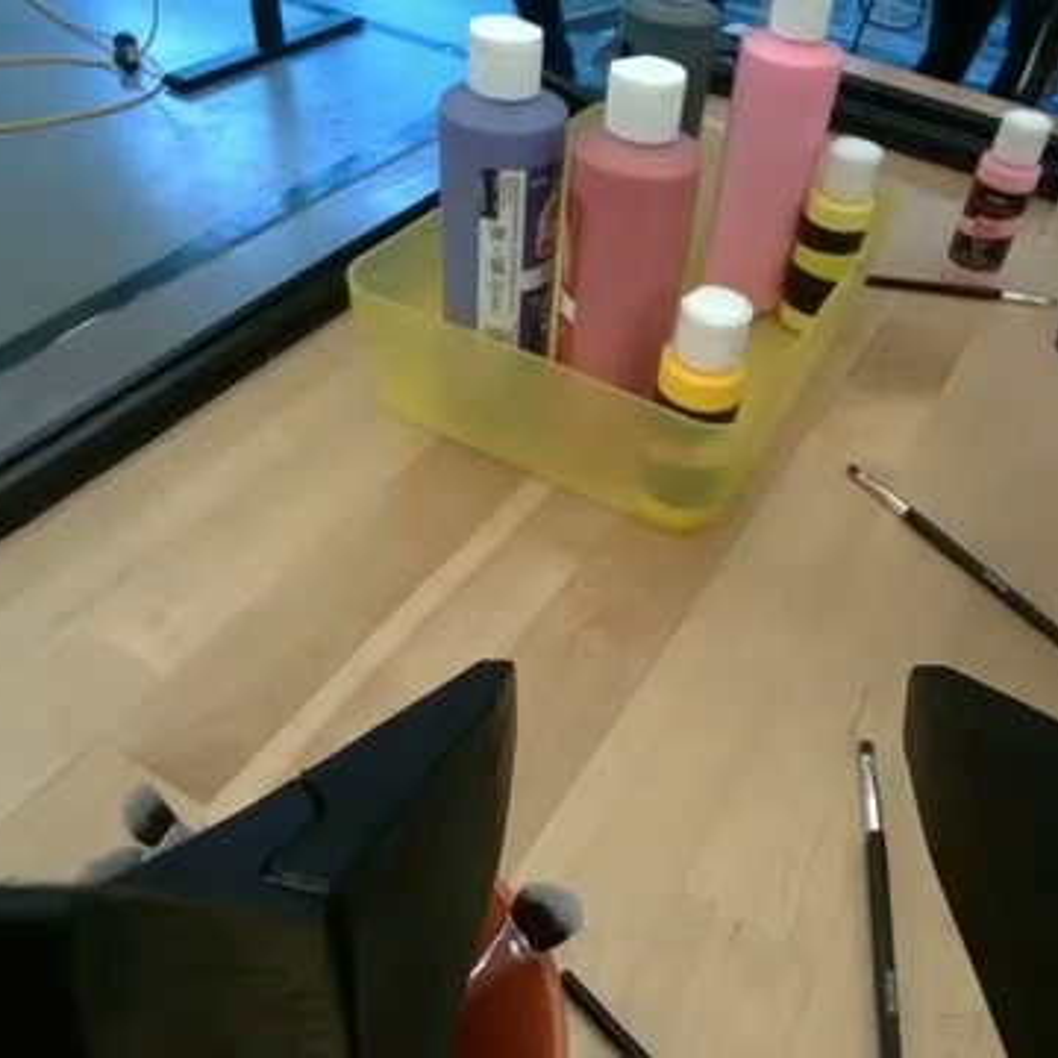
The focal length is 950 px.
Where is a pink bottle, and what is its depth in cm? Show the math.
Pixel: (792, 60)
Edges: (728, 142), (817, 160)
Size in the image = √((817 - 728)² + (160 - 142)²) = 91 px
Real size ≈ 4.6 cm
Depth = focal length × real size / size in the image = 950 × 4.6 / 91 = 48.0 cm
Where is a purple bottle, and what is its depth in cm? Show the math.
Pixel: (504, 119)
Edges: (442, 185), (559, 185)
Size in the image = 559 - 442 = 117 px
Real size ≈ 4.6 cm
Depth = focal length × real size / size in the image = 950 × 4.6 / 117 = 37.4 cm
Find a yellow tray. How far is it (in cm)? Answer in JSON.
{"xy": [659, 465], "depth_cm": 37.6}
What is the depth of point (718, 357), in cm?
35.0
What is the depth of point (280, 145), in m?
2.417
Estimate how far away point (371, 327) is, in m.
0.401
